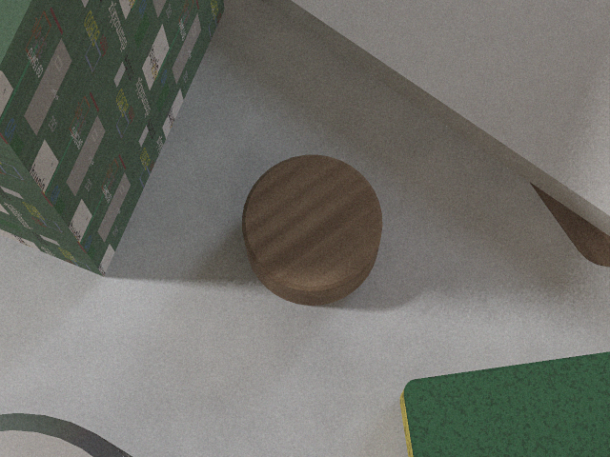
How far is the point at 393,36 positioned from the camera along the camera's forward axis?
16.76 inches

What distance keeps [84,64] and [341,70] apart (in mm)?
135

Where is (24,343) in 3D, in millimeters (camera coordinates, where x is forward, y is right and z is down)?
(421, -84, 34)

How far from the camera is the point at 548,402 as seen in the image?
1.286 feet

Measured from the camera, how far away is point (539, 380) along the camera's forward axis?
1.291ft

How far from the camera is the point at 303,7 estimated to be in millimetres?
428

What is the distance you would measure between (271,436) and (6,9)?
0.181m

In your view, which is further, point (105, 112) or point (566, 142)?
point (566, 142)

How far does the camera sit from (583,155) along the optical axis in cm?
41.7

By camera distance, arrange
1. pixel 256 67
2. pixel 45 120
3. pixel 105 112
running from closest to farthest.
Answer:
pixel 45 120 < pixel 105 112 < pixel 256 67

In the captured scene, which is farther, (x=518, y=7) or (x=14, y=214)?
(x=518, y=7)

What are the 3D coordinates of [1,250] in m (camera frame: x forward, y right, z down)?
(0.428, -0.092, 0.007)

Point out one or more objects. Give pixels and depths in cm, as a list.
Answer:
- cylinder (312,229): 40.4 cm

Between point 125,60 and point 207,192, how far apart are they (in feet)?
0.279

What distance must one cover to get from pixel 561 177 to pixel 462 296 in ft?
0.151

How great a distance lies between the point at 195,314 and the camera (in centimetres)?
42.3

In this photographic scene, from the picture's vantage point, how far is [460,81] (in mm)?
422

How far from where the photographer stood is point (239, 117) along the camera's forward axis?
0.438m
